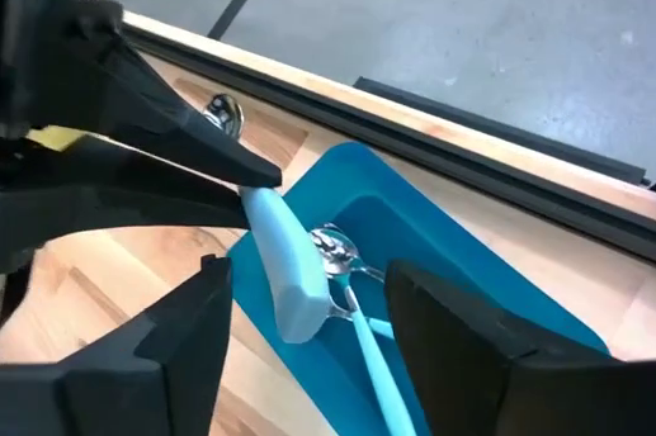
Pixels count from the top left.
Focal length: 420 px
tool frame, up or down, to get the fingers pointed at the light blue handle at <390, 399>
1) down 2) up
1)
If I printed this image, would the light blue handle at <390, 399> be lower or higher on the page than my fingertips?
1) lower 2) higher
1)
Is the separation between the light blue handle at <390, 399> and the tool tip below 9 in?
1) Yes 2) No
1)
